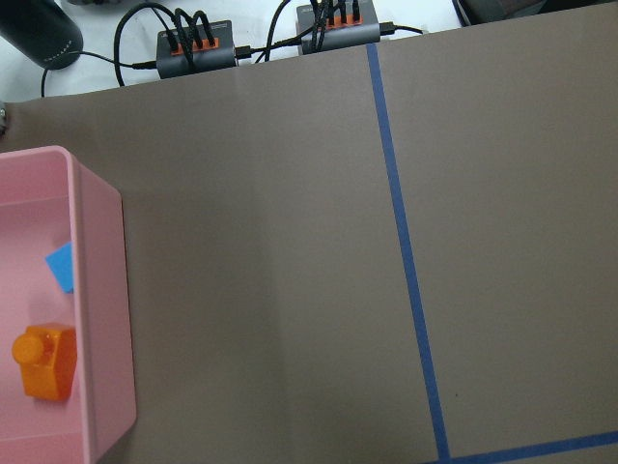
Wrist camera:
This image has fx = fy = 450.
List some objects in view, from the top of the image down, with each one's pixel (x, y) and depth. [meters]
- black cylinder: [41, 30]; 0.508 m
- pink plastic bin: [48, 199]; 0.436 m
- blue block: [60, 262]; 0.394 m
- orange toy block: [45, 355]; 0.366 m

